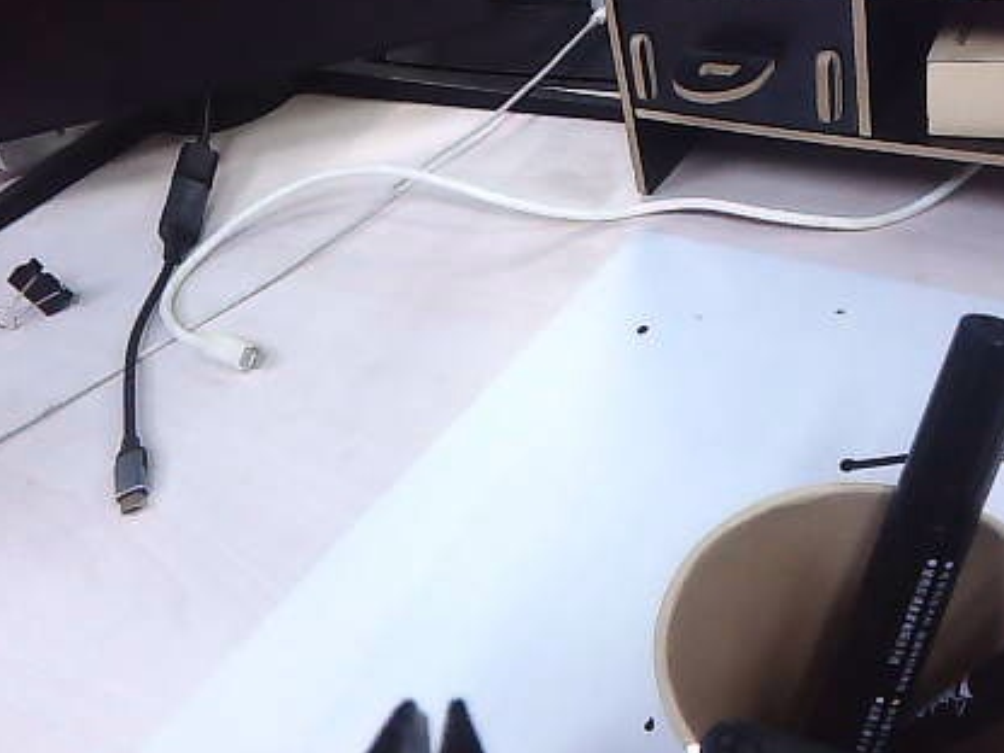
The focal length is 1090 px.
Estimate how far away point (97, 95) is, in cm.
58.8
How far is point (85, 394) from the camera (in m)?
0.475
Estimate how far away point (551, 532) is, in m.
0.357
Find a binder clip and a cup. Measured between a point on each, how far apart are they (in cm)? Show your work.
Binder clip: at (42, 293), depth ≈ 52.8 cm
Cup: at (756, 606), depth ≈ 23.0 cm
Offset in the image plane ≈ 29.2 cm
Depth offset = 52.8 - 23.0 = 29.8 cm
Total distance = √(offset in the image plane² + depth offset²) = √(29.2² + 29.8²) = 41.7 cm
